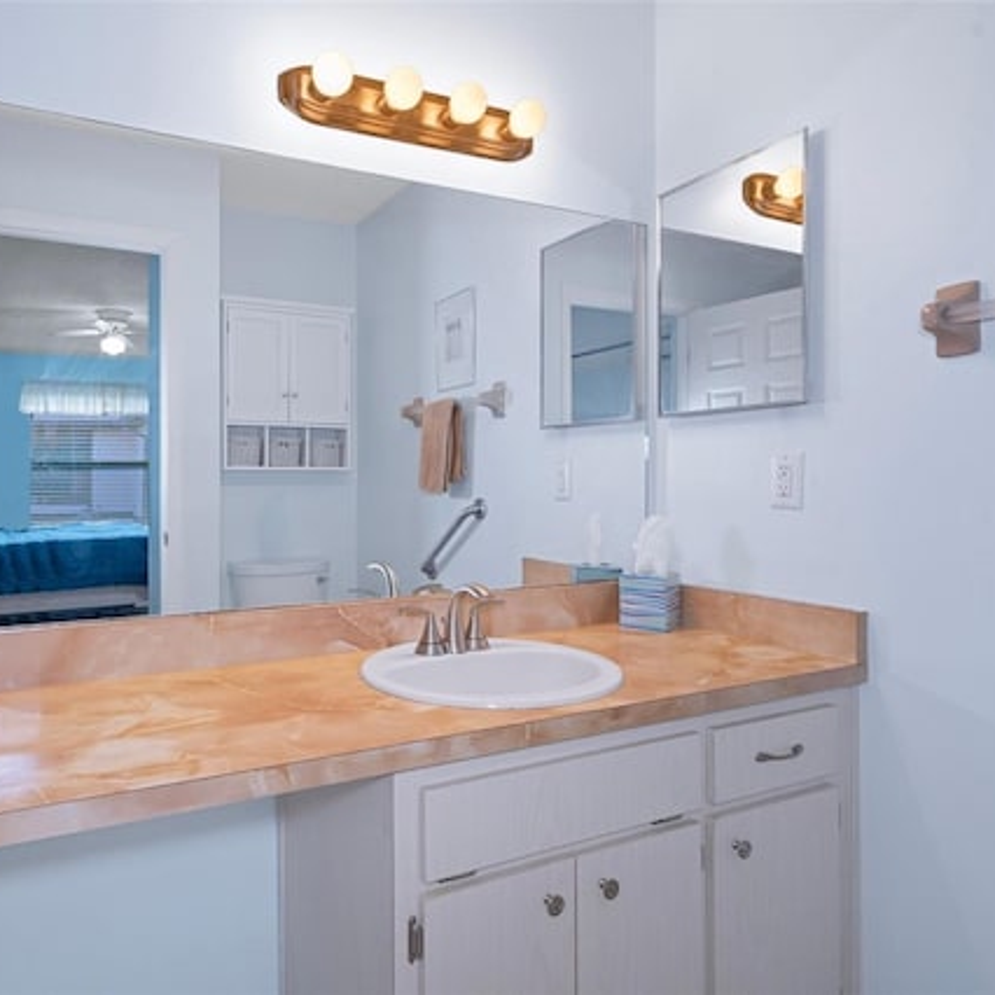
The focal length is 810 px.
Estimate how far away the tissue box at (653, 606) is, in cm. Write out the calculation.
Edges: (618, 602), (681, 602)
True size ≈ 14.5 cm
Size in the image = 681 − 618 = 63 px
Distance from the camera = focal length × true size / size in the image = 810 × 14.5 / 63 = 186.4 cm
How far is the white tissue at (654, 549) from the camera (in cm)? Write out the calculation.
Edges: (655, 514), (655, 576)
True size ≈ 14.2 cm
Size in the image = 576 − 514 = 62 px
Distance from the camera = focal length × true size / size in the image = 810 × 14.2 / 62 = 185.5 cm
